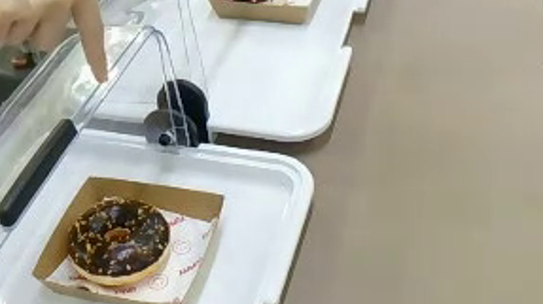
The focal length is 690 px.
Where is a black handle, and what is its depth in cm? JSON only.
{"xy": [25, 187], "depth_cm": 44.3}
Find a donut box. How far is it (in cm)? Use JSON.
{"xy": [193, 210], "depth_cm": 64.6}
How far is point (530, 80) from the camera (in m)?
0.857
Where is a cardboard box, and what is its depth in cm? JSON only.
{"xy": [284, 8], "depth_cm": 90.3}
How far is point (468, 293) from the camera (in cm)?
59.6
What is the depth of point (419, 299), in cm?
59.5
